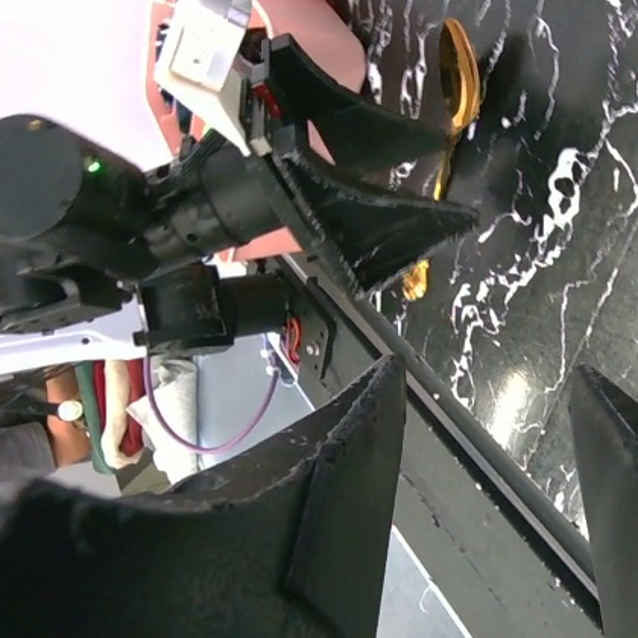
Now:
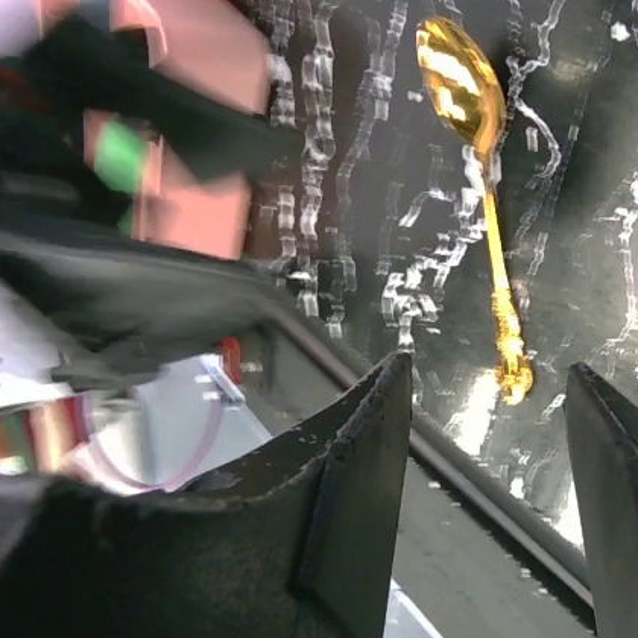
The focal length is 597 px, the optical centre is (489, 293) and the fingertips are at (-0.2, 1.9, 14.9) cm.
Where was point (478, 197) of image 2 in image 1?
[555, 225]
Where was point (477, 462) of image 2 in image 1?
[522, 471]
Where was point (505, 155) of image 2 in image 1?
[585, 191]
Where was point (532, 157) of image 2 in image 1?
[612, 196]
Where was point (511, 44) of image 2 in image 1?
[606, 88]
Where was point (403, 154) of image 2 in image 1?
[485, 174]
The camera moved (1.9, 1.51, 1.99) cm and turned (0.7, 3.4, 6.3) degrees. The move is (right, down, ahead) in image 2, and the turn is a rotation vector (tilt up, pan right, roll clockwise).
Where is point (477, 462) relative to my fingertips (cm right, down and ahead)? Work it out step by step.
Same point in image 1: (522, 471)
Lens distortion: small
Without the rotation = (522, 471) rotated by (-0.7, -3.4, -6.3) degrees = (506, 476)
Shift in x = 506 − 477 = 29 px
Pixels from centre = 506 − 489 = 17 px
Depth = (focal length × move right − pixels from centre × move ahead) / shift = (597 × 1.9 − 17 × 1.99) / 29 = (1134.3 − 33.83) / 29 = 1100.47 / 29 = 37.9 cm
Right of the camera = (x − centre x) × depth / focal length = (477 − 489) × 37.9 / 597 = -0.8 cm
Down from the camera = (y − centre y) × depth / focal length = (462 − 293) × 37.9 / 597 = 10.7 cm
Offset = (right, down, depth) − fingertips = (-0.8, 10.7, 37.9) − (-0.2, 1.9, 14.9) = (-0.6, 8.8, 23.0) cm
Would the fingertips close on that exact spot? no
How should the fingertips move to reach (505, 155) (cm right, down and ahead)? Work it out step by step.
Same point in image 1: (585, 191)
Lens distortion: small
Without the rotation = (585, 191) rotated by (-0.7, -3.4, -6.3) degrees = (538, 191)
Shift in y = 191 − 155 = 36 px
Pixels from centre = 191 − 293 = -102 px
Depth = (focal length × move down − pixels from centre × move ahead) / shift = (597 × 1.51 − (-102) × 1.99) / 36 = (901.47 − (-202.98)) / 36 = 1104.45 / 36 = 30.7 cm
Right of the camera = (x − centre x) × depth / focal length = (505 − 489) × 30.7 / 597 = 0.8 cm
Down from the camera = (y − centre y) × depth / focal length = (155 − 293) × 30.7 / 597 = -7.1 cm
Offset = (right, down, depth) − fingertips = (0.8, -7.1, 30.7) − (-0.2, 1.9, 14.9) = (1.0, -9.0, 15.8) cm
Would the fingertips close on that exact spot? no
